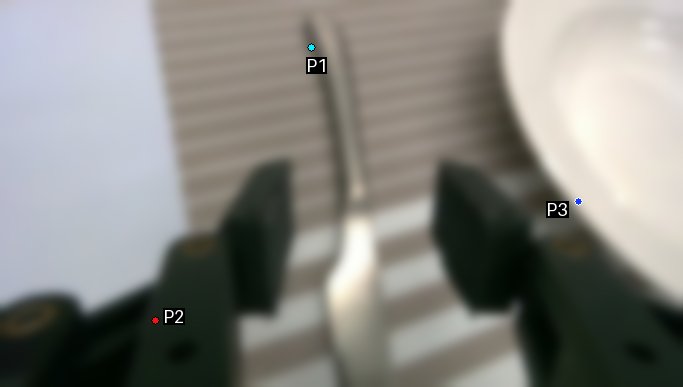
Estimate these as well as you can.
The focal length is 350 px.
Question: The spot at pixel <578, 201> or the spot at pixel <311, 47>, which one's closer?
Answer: the spot at pixel <578, 201>

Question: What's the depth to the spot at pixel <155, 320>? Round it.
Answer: 5 centimetres

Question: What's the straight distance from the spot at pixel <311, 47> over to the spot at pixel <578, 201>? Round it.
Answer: 14 centimetres

